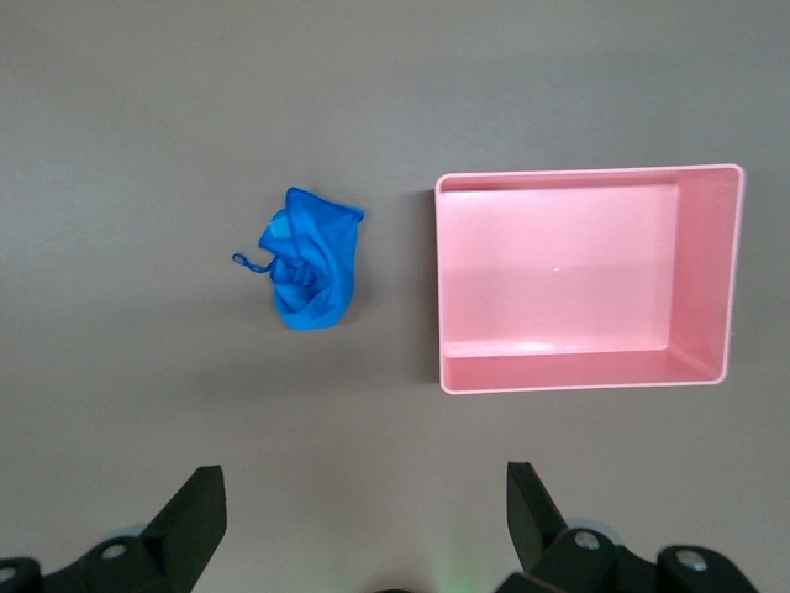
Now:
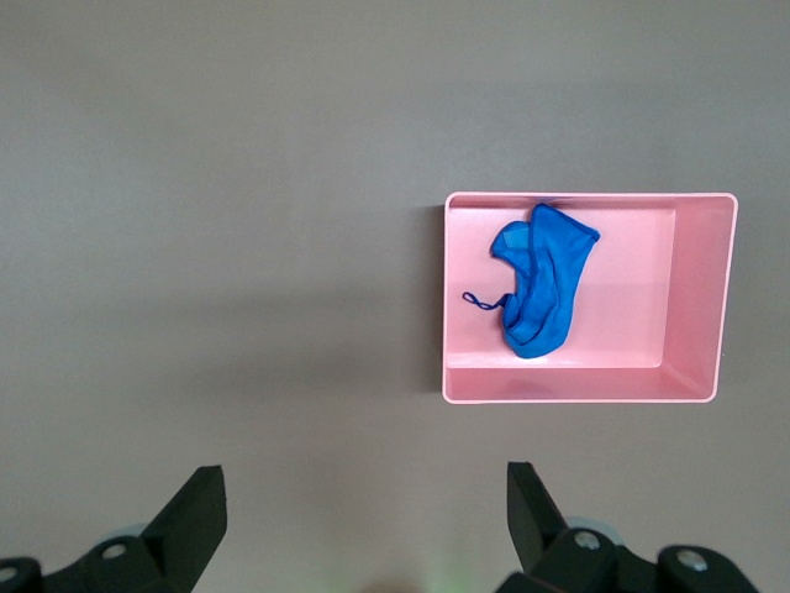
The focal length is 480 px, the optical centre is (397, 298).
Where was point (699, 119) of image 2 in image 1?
[701, 87]
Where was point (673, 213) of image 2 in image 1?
[676, 187]
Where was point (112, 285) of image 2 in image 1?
[100, 285]
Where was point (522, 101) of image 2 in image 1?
[514, 77]
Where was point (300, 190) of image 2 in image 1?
[286, 180]
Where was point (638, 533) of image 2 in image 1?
[649, 519]
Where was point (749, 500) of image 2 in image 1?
[763, 483]
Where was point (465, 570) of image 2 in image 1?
[472, 562]
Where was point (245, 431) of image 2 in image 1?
[241, 429]
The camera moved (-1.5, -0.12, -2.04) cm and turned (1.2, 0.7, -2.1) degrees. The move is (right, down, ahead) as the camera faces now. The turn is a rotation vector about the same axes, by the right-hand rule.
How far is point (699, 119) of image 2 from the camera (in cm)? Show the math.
Same point in image 1: (701, 87)
Lens distortion: small
Corrected for the turn = (701, 87) rotated by (-1.2, -0.7, 2.1) degrees = (697, 111)
Parallax in y = 111 - 119 = -8 px, too small to triangulate
Depth: about 59.6 cm
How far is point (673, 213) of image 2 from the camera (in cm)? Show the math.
Same point in image 1: (676, 187)
Lens distortion: small
Corrected for the turn = (676, 187) rotated by (-1.2, -0.7, 2.1) degrees = (671, 208)
Parallax in y = 208 - 213 = -5 px, too small to triangulate
Depth: about 61.8 cm
